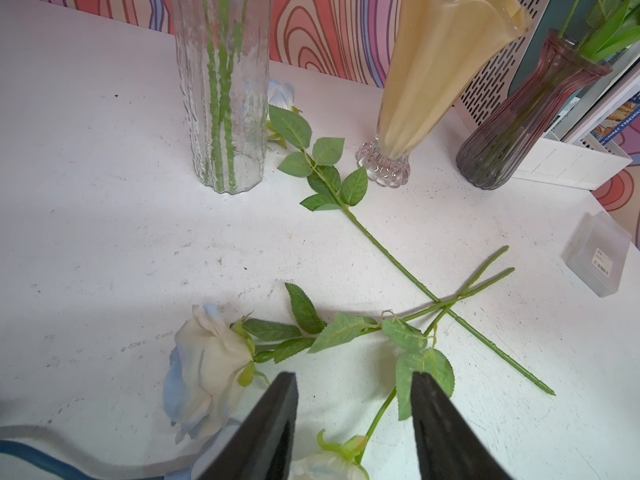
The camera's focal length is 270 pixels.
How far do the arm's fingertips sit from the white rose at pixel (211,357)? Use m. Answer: 0.117 m
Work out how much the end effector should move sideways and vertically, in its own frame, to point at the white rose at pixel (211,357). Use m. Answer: left by 0.089 m; down by 0.052 m
